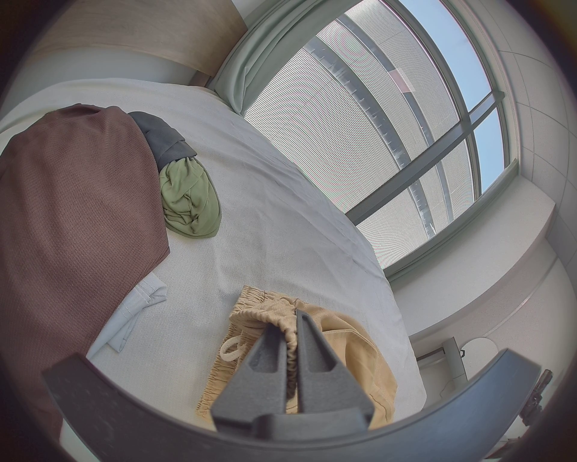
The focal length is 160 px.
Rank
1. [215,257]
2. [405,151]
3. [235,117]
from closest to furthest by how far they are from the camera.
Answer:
1. [215,257]
2. [235,117]
3. [405,151]

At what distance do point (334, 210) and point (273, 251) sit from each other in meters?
0.839

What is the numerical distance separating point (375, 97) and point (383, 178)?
707 millimetres

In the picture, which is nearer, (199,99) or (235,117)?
(199,99)

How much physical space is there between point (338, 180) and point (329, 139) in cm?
36.3

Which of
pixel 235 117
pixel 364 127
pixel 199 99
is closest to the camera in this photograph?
pixel 199 99

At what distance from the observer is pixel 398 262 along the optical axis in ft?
5.449

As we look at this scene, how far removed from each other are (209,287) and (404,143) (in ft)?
5.400

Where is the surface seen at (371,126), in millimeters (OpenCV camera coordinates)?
(645, -819, 982)

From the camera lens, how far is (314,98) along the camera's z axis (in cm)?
86.3

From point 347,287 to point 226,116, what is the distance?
88.4 centimetres

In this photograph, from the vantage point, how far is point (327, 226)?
69.9 cm

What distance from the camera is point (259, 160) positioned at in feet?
1.807

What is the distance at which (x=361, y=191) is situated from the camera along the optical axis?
1.371m

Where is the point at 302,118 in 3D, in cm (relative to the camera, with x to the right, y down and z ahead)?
(9.7, -80.2, 95.3)

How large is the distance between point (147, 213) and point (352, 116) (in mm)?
1314

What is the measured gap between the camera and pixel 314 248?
458 mm

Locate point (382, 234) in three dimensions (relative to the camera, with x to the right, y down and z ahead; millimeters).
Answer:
(1016, 32, 1531)

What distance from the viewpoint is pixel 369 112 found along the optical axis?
3.013 ft

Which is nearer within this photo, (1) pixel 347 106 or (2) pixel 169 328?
(2) pixel 169 328

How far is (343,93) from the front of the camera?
83.2cm

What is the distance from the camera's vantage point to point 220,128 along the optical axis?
0.463m

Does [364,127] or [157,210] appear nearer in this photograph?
[157,210]
